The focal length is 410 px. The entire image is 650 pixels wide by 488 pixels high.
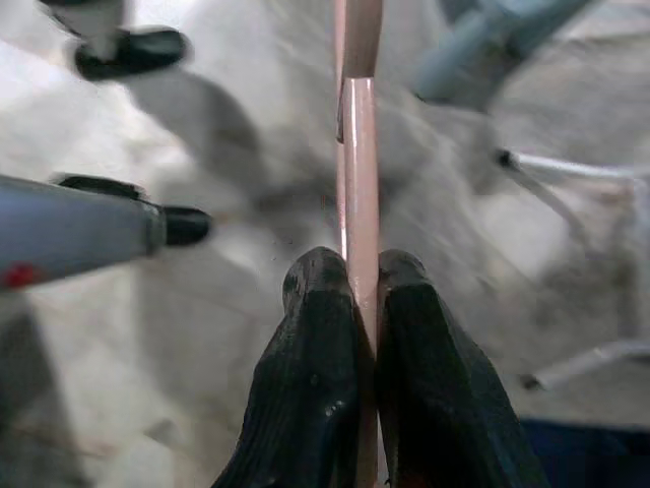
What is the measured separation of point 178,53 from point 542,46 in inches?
28.24

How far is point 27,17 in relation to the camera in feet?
2.198

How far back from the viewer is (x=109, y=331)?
0.733 meters

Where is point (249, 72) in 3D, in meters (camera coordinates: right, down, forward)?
(-0.139, -0.304, 0.746)

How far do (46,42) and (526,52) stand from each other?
35.60 inches

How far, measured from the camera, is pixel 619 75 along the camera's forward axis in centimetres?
91.6

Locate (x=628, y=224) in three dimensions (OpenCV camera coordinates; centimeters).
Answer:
(69.2, -3.5, 93.4)

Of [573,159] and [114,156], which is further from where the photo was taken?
[573,159]

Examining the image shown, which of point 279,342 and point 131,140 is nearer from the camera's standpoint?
point 279,342

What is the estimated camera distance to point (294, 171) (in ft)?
2.532

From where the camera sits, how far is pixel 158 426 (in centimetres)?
77.5

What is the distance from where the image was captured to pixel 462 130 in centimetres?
85.4

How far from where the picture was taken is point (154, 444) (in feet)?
2.555

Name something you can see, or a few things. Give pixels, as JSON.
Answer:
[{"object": "hanger", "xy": [358, 153]}]

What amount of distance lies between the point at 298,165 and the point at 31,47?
47.6 centimetres

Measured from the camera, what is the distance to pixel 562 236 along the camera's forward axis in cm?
90.4

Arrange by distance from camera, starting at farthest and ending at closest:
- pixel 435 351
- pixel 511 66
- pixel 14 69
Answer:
pixel 511 66 > pixel 14 69 > pixel 435 351

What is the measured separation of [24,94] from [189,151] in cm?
27.2
